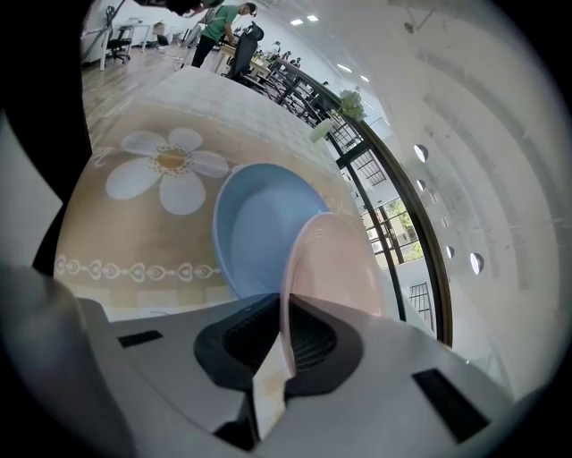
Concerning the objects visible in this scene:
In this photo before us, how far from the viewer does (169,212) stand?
0.133 m

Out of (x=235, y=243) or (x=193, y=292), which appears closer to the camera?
(x=193, y=292)

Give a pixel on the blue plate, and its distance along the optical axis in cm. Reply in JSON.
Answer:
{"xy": [260, 228], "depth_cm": 20.0}

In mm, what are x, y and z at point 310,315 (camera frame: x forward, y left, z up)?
(76, -16, -56)

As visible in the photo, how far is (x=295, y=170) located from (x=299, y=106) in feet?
13.806

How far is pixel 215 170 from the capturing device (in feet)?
0.640

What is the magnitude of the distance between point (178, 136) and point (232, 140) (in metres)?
0.109

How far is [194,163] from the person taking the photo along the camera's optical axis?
6.85 inches

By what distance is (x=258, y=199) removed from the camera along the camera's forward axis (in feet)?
0.696

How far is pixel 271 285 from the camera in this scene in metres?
0.173

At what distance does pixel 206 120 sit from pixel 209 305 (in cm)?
33.9

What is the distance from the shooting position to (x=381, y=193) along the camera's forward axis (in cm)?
560.9

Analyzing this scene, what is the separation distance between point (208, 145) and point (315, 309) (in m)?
0.284

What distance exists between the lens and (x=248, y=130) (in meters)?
0.297

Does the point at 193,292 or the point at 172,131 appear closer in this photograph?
the point at 193,292

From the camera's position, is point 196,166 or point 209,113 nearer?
point 196,166

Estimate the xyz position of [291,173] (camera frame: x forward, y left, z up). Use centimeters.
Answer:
(24.2, -1.3, 10.0)

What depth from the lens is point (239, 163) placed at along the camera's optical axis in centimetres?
23.5

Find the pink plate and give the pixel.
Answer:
(335, 269)
